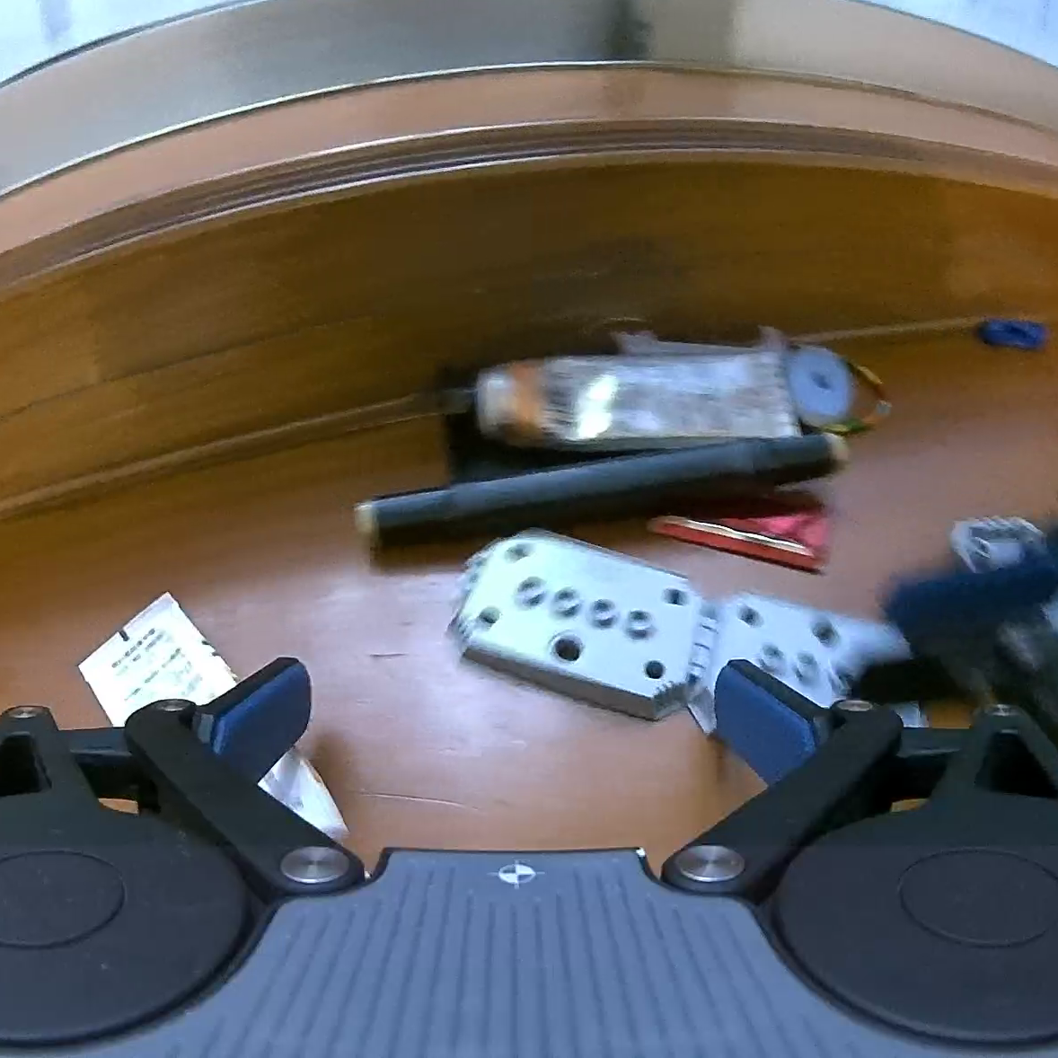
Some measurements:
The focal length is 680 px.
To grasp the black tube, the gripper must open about 17 mm.
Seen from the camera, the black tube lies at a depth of 194 mm.
